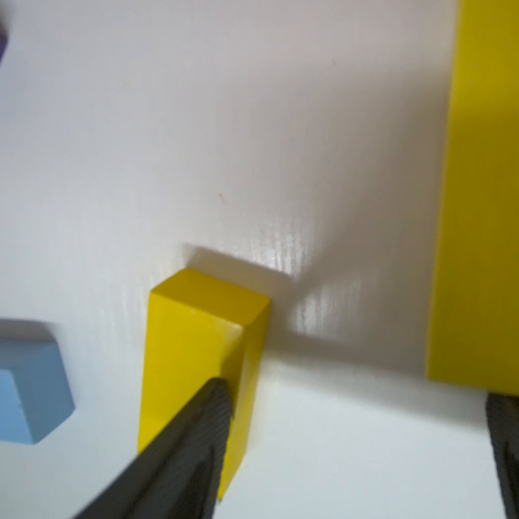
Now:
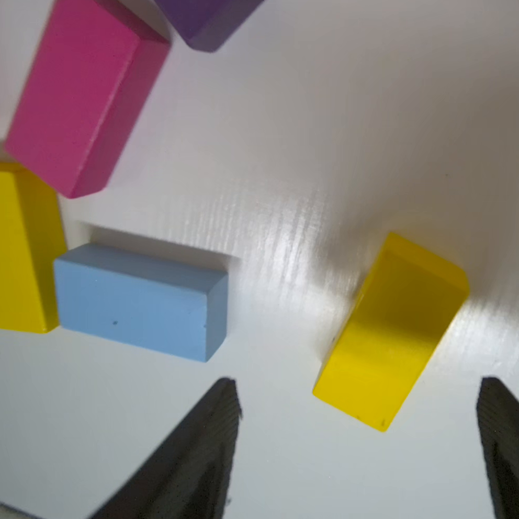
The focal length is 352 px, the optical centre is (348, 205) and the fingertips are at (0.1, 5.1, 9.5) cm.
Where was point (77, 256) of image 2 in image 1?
out of view
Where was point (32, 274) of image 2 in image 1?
out of view
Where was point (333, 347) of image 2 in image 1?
[142, 407]
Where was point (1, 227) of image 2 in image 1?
out of view
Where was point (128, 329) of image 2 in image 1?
out of view
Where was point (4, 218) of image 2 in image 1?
out of view
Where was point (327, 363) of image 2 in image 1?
[141, 427]
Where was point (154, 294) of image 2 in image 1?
out of view
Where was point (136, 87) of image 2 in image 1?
out of view
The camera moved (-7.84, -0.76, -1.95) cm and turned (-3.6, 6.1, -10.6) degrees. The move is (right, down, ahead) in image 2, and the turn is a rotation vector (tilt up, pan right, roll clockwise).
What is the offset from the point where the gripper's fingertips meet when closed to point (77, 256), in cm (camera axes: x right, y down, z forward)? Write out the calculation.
Match in image 1: out of view, so can't triangulate
Depth ~ 13.3 cm
Right of the camera = (x - centre x) * depth / focal length = (77 - 348) * 13.3 / 352 = -10.2 cm
Down from the camera = (y - centre y) * depth / focal length = (256 - 205) * 13.3 / 352 = 1.9 cm
Offset = (right, down, depth) - fingertips = (-10.2, 1.9, 13.3) - (0.1, 5.1, 9.5) = (-10.3, -3.2, 3.8) cm
Would the fingertips close on that exact spot? no
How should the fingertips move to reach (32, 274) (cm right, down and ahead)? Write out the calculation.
Match in image 1: out of view, so can't triangulate
Depth ~ 13.4 cm
Right of the camera = (x - centre x) * depth / focal length = (32 - 348) * 13.4 / 352 = -12.0 cm
Down from the camera = (y - centre y) * depth / focal length = (274 - 205) * 13.4 / 352 = 2.6 cm
Offset = (right, down, depth) - fingertips = (-12.0, 2.6, 13.4) - (0.1, 5.1, 9.5) = (-12.1, -2.5, 3.9) cm
Would the fingertips close on that exact spot? no
